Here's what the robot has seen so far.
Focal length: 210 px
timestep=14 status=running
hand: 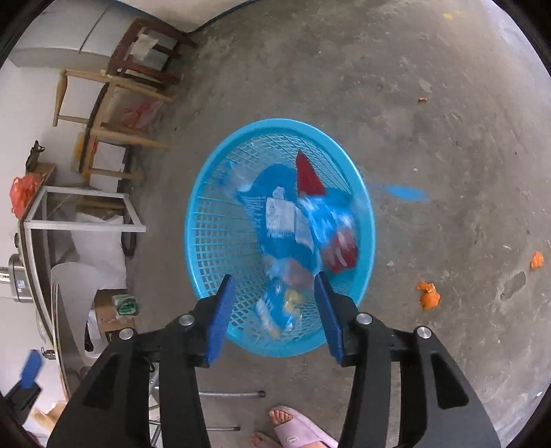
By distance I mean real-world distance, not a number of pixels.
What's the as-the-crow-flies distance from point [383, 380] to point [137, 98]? Around 1433mm, point to point.
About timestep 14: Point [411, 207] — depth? The camera is 275mm from point [411, 207].
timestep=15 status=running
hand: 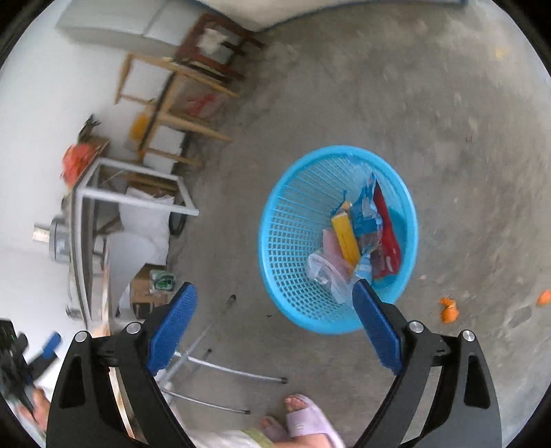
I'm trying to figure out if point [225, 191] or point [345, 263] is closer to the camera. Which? Pretty sure it's point [345, 263].
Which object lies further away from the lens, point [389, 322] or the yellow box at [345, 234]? The yellow box at [345, 234].
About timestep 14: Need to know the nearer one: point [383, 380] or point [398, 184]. Point [383, 380] is nearer.
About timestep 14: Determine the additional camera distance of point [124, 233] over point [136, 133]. Looks like 158mm.
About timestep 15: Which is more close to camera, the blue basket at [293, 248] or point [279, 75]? The blue basket at [293, 248] is the nearer one.
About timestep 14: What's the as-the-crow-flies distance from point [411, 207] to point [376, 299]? roughly 159mm
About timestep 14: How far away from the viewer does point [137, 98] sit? Close to 882mm.
